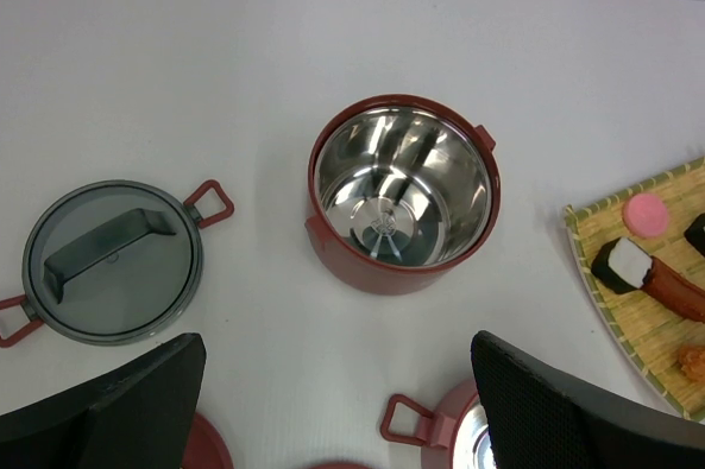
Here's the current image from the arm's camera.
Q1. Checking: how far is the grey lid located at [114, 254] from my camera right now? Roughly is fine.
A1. roughly 38 centimeters

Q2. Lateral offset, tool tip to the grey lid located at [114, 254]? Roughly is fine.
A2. left: 18 centimeters

